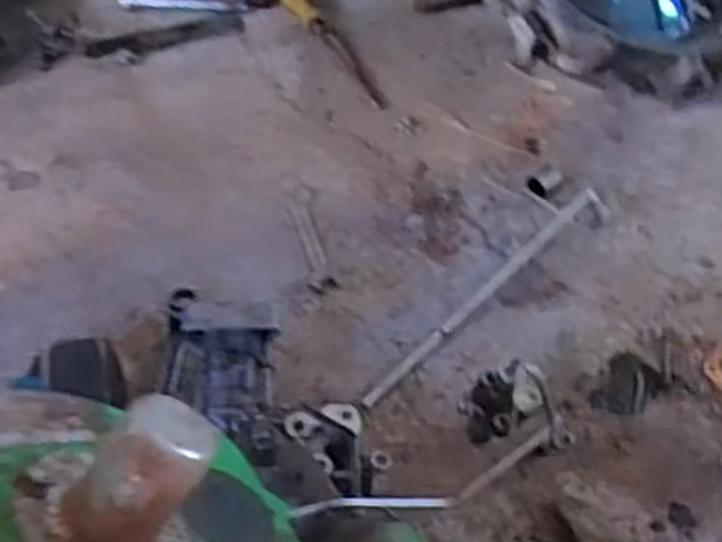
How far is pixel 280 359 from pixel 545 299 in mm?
250

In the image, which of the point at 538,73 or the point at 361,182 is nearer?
the point at 361,182

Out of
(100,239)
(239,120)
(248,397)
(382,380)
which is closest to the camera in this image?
(248,397)

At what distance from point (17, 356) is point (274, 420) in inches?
9.89

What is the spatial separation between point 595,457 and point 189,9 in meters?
0.717

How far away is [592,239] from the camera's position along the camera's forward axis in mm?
943

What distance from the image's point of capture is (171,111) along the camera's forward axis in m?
1.070

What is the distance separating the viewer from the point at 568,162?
1.022m

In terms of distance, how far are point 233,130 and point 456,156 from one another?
23.6 centimetres

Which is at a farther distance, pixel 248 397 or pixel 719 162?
pixel 719 162

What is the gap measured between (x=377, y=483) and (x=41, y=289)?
37.5cm

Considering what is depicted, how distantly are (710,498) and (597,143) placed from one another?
0.410m

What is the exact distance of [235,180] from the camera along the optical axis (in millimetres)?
1006

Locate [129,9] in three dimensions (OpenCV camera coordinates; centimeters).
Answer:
(-27.5, -31.0, 117.7)

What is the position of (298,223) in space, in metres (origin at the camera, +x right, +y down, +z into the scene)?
(-0.061, -0.046, 0.968)

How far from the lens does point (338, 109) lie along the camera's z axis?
1.077 metres

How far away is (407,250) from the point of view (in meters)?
0.948

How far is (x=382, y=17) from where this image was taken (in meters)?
1.180

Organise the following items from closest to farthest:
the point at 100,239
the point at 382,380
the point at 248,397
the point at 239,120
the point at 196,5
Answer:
the point at 248,397 < the point at 382,380 < the point at 100,239 < the point at 239,120 < the point at 196,5

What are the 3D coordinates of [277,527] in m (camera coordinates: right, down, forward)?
(-0.032, 0.099, 0.382)

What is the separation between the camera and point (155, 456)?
30.1 centimetres

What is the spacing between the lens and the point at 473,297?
0.901 meters

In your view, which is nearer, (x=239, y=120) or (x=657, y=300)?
(x=657, y=300)
